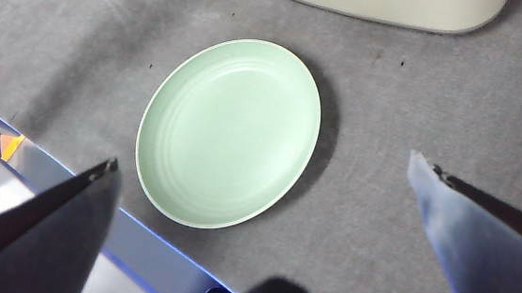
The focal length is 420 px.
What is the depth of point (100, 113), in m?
0.518
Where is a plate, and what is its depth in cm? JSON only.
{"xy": [229, 131], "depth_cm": 43.6}
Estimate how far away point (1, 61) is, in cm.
63.9
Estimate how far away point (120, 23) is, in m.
0.585
